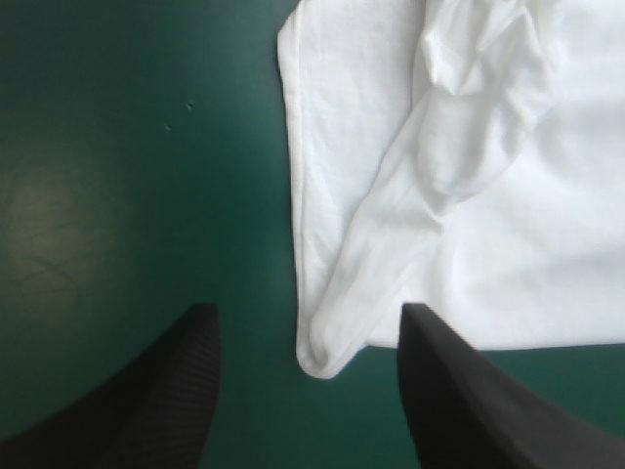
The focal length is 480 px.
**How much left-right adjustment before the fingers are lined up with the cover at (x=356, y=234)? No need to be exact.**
22 millimeters right, approximately.

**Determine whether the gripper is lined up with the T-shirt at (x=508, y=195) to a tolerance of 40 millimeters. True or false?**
false

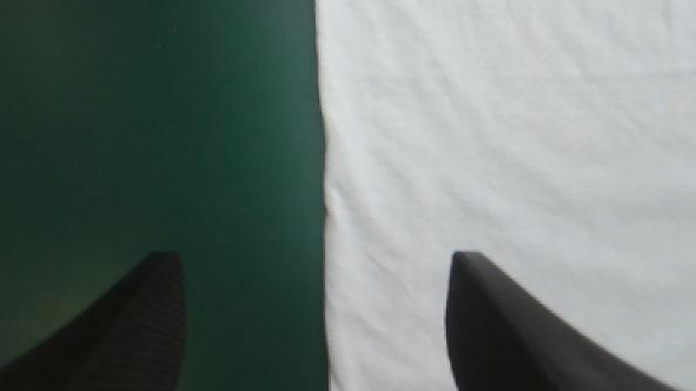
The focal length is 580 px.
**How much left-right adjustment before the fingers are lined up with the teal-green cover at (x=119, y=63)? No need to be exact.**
108 millimeters left, approximately.

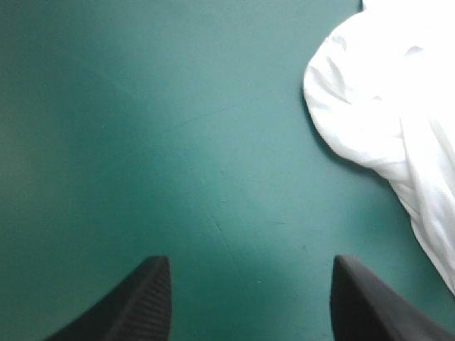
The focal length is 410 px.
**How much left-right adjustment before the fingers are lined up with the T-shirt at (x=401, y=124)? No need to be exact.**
115 millimeters right, approximately.

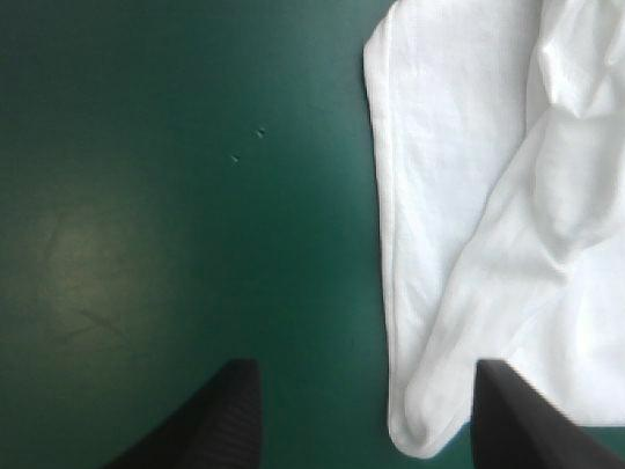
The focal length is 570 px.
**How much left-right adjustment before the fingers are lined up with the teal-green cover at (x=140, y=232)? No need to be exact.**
86 millimeters left, approximately.

